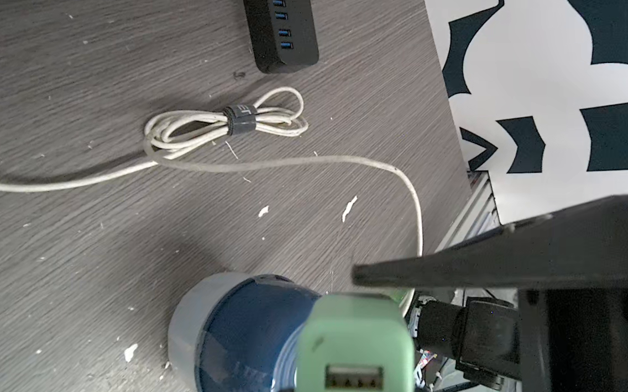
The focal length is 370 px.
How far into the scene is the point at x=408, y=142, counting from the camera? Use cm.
49.8

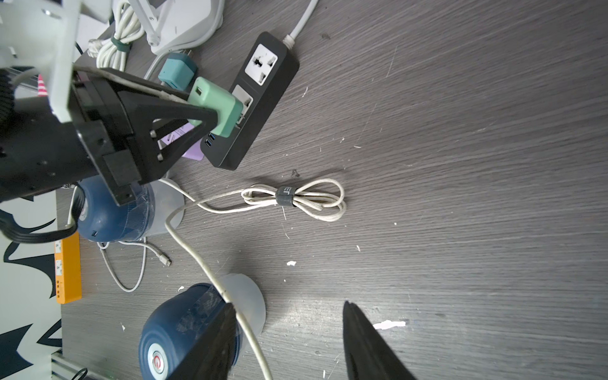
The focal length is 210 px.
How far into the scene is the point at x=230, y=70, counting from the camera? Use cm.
31.2

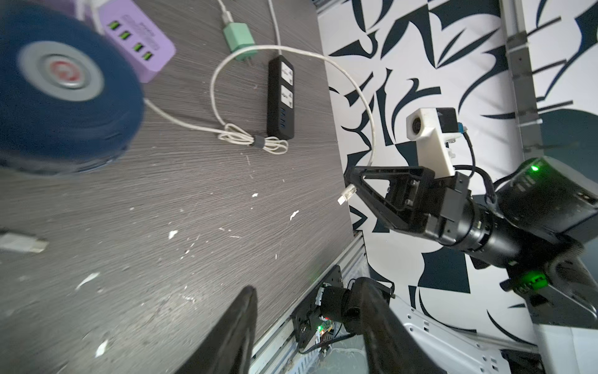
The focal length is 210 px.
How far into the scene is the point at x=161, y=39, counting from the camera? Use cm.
23.4

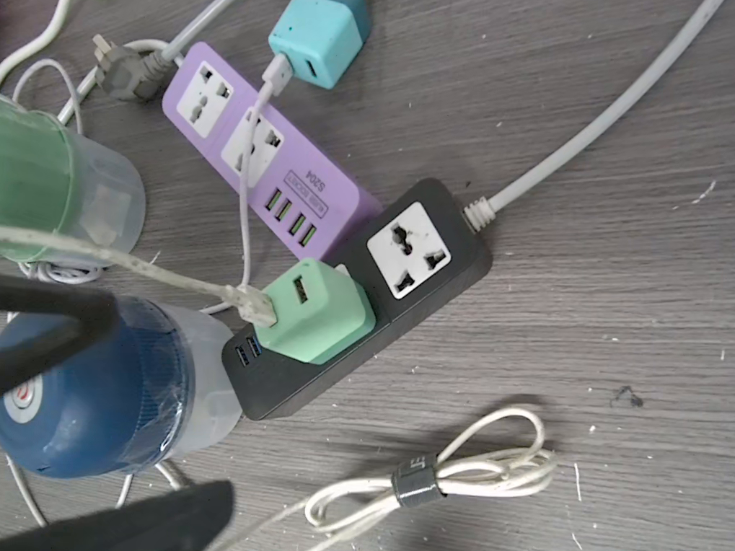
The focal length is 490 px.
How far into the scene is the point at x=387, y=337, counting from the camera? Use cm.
23.9

